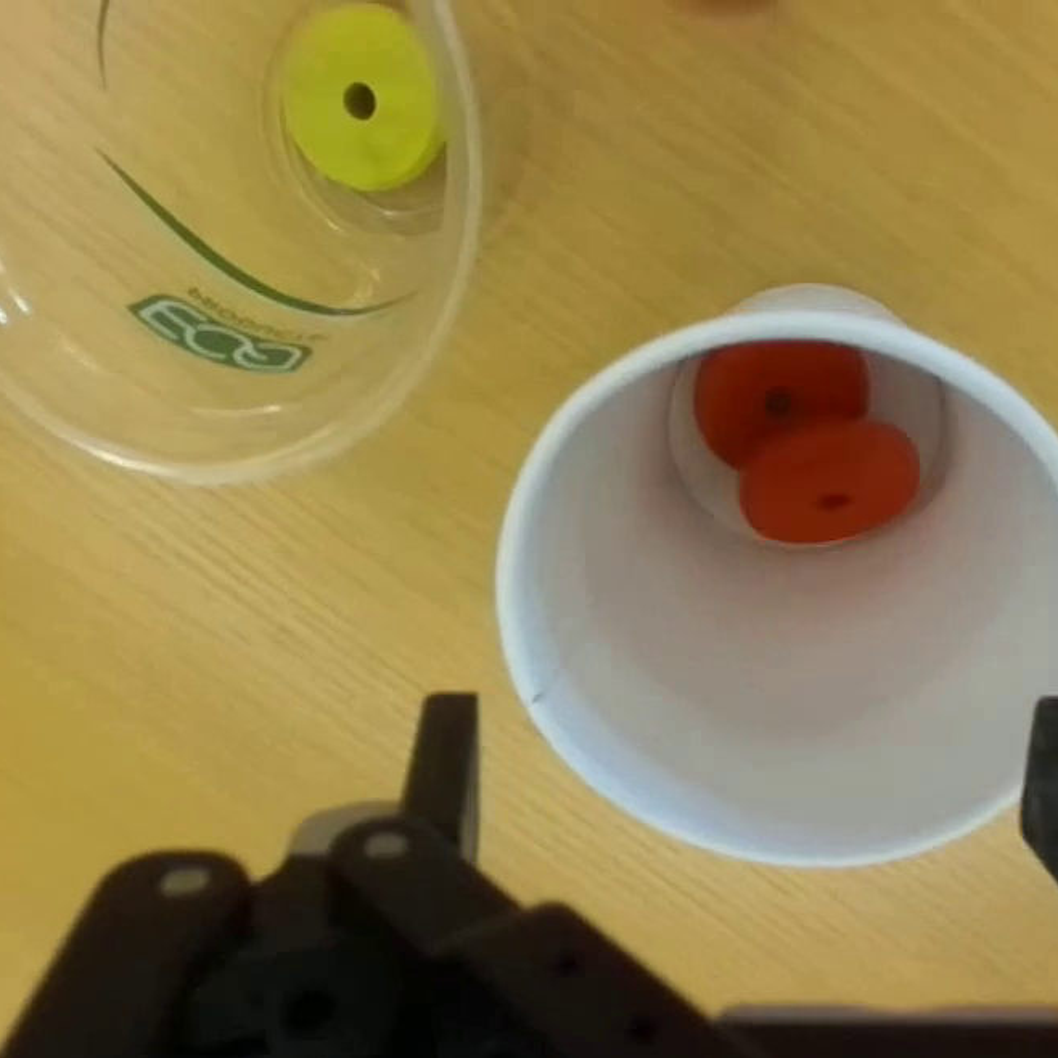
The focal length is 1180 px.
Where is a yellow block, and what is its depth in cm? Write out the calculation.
Pixel: (360, 145)
Edges: (281, 105), (438, 92)
Apparent size = √((438 - 281)² + (105 - 92)²) = 158 px
True size ≈ 3.5 cm
Depth = focal length · true size / apparent size = 1180 · 3.5 / 158 = 26.1 cm
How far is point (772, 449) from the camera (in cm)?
26.7
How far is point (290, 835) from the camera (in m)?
0.362
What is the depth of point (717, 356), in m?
0.265
